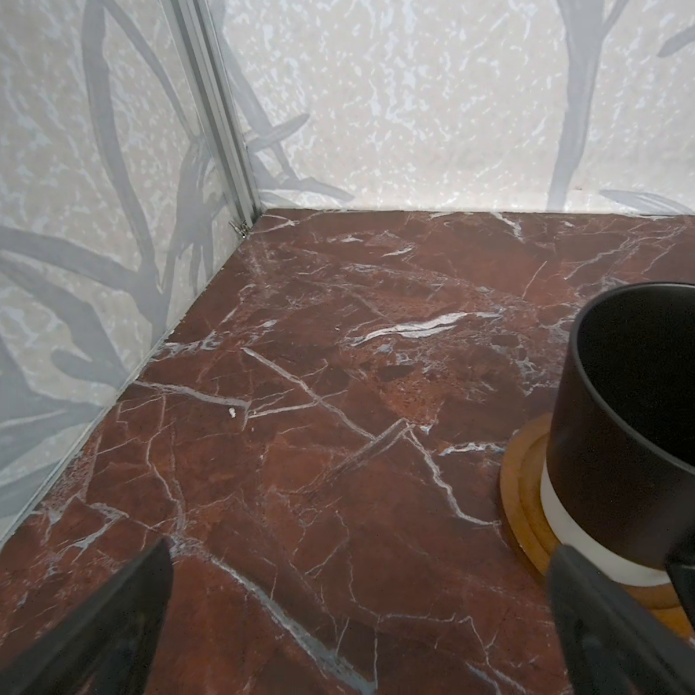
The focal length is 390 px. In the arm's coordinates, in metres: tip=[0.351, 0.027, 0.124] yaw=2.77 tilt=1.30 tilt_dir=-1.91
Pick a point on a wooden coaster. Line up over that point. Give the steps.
Wooden coaster: pixel (523, 459)
Going straight down, the gripper lands at: (383, 678)
Error right in the image ≈ 0.087 m
Error up in the image ≈ 0.089 m
Image right, in the arm's axes = (cos(yaw), sin(yaw)) = (cos(2.77), sin(2.77)) = (-0.932, 0.363)
Image up, in the arm's axes = (-sin(yaw), cos(yaw)) = (-0.363, -0.932)
Move = error right × image right + error up × image up = 0.087 × (-0.932, 0.363) + 0.089 × (-0.363, -0.932) = (-0.113, -0.051) m
Target = tip + move = (0.351, 0.027) + (-0.113, -0.051) = (0.238, -0.024) m
Distance to move = √((-0.113)² + (-0.051)²) = 0.124 m
Lined up already (within 0.02 m)? 0.124 ≥ 0.02, so no
